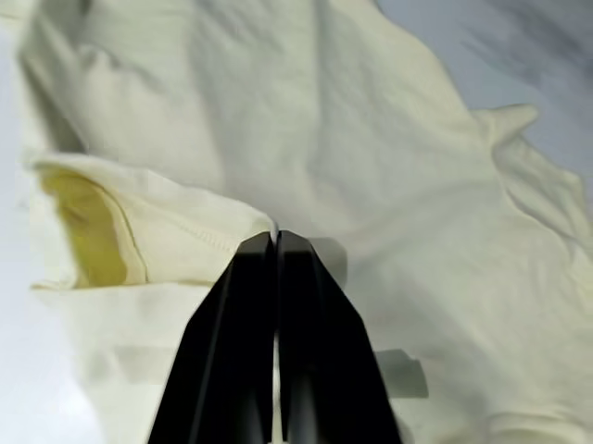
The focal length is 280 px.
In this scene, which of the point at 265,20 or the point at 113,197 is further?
the point at 265,20

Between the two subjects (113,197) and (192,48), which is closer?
(113,197)

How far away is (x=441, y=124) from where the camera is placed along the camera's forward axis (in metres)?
0.229

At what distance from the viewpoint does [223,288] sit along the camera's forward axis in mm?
70

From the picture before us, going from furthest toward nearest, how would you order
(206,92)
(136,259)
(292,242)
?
(206,92), (136,259), (292,242)

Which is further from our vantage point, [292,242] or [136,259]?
[136,259]

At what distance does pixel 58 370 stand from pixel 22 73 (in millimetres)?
152

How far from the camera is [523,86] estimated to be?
0.296 meters

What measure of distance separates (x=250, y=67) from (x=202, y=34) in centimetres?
3.9

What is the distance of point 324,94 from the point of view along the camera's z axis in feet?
0.684

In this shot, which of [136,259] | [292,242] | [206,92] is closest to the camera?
[292,242]

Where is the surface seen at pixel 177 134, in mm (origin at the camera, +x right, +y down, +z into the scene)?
(-68, -58, 162)

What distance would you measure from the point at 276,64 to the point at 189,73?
6.5 cm

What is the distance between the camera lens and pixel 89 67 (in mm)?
163

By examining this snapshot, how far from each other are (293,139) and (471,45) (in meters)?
0.260

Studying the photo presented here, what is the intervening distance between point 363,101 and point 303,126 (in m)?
0.064

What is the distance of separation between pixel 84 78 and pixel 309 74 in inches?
5.68

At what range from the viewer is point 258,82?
19.9 cm

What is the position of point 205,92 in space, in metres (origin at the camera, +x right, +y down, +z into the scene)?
(-0.058, -0.092, 0.180)

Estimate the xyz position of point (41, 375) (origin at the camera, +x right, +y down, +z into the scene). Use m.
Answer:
(-0.105, 0.058, 0.114)

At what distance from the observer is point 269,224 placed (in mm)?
115

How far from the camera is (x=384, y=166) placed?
20.1 centimetres

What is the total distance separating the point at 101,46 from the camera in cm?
17.1
